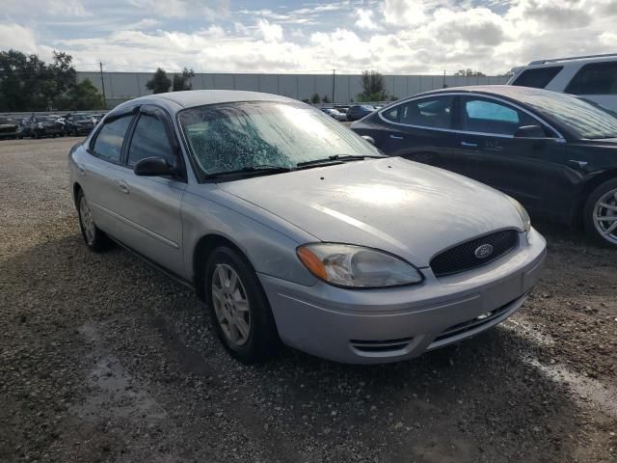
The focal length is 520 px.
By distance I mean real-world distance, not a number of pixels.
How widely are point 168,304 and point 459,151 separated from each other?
11.9 feet

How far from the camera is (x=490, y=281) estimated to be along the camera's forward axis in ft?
8.62

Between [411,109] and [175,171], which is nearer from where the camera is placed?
[175,171]

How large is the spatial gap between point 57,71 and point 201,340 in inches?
2554

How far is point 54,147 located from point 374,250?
22.4m

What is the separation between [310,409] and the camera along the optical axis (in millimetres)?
2645

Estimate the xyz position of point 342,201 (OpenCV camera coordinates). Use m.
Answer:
(0.19, -0.17, 2.89)

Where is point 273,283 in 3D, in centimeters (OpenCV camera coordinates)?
(-18, 26, 263)

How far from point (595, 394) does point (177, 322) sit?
2584 millimetres

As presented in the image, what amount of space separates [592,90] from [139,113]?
285 inches

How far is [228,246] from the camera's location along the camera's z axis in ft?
9.78

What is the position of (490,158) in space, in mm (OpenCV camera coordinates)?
(1928, -772, 5559)

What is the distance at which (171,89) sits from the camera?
66.8m

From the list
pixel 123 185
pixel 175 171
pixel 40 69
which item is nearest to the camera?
pixel 175 171

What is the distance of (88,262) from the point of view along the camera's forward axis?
5012mm

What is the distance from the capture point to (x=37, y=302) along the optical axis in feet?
13.4

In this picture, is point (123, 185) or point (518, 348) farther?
point (123, 185)

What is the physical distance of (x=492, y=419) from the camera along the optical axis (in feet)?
8.22

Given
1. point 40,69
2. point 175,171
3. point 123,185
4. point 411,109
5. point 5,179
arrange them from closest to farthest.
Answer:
point 175,171, point 123,185, point 411,109, point 5,179, point 40,69

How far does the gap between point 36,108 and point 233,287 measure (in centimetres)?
6348

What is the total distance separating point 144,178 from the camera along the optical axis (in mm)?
3811

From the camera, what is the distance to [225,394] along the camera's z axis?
9.18 feet

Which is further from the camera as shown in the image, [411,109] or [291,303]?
[411,109]
